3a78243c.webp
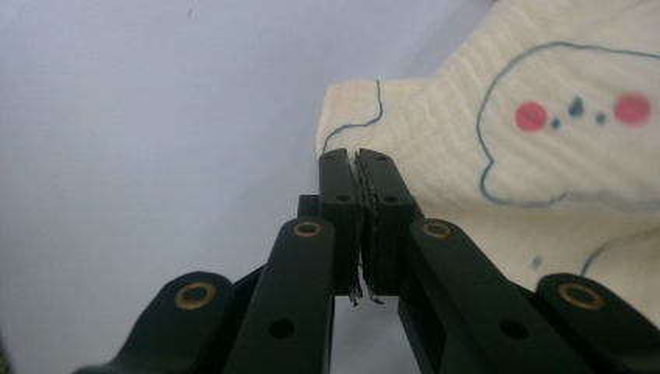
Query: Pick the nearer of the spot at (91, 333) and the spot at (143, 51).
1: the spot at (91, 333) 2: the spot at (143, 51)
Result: 1
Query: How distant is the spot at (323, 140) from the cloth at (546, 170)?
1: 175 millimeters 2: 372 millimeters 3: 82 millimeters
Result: 3
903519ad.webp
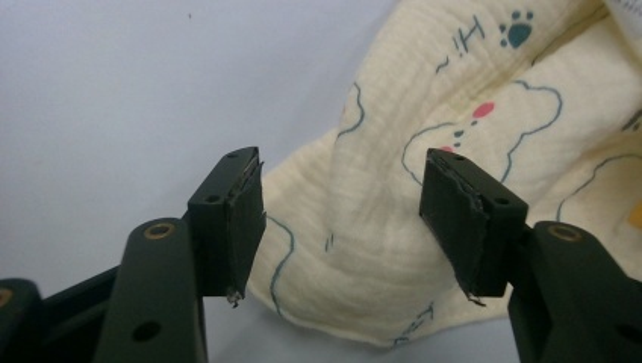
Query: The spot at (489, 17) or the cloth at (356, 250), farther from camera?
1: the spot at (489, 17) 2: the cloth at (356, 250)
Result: 1
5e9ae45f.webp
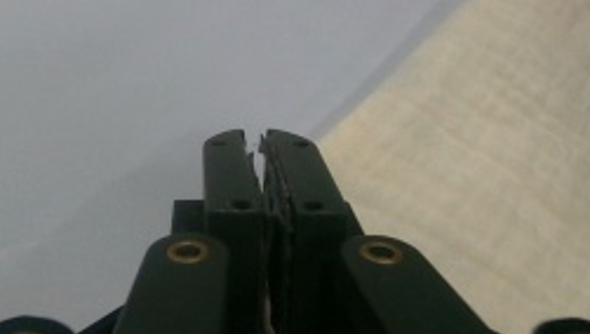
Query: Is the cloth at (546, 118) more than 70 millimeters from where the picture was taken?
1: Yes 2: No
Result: 1
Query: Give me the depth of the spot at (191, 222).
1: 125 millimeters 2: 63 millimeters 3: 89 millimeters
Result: 3
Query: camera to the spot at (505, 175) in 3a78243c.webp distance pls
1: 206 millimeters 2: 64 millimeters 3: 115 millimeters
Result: 3
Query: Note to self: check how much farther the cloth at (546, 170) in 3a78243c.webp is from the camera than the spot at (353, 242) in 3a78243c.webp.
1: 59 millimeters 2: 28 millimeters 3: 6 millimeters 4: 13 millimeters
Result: 2
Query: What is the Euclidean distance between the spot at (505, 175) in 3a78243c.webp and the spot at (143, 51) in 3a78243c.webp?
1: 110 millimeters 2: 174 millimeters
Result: 2
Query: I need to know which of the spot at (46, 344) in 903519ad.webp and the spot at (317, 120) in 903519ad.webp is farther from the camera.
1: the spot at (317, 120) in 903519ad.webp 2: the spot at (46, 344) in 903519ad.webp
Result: 1
